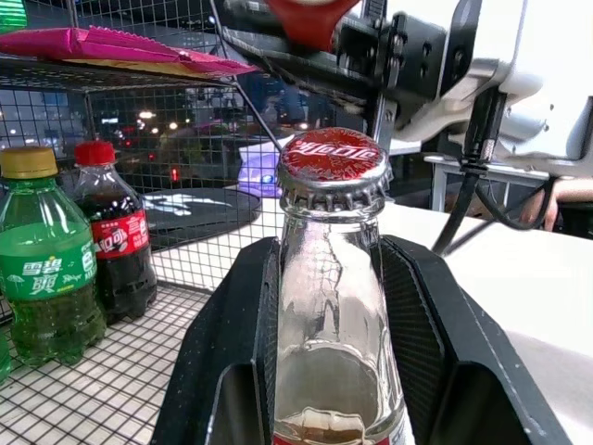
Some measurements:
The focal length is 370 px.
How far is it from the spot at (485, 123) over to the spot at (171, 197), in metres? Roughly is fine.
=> ~0.58 metres
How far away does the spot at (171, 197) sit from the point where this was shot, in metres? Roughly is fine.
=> ~0.66 metres
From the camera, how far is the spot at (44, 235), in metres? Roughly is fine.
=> ~0.25 metres
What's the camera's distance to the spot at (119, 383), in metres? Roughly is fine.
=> ~0.26 metres
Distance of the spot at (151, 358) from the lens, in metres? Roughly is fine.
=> ~0.29 metres
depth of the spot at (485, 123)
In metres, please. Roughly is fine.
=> ~0.17 metres
